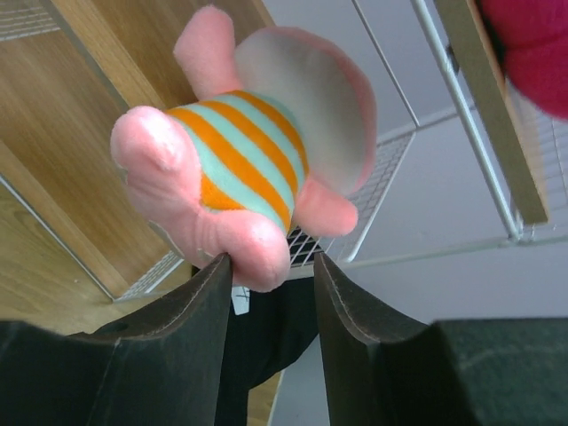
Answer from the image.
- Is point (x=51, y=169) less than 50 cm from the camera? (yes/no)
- yes
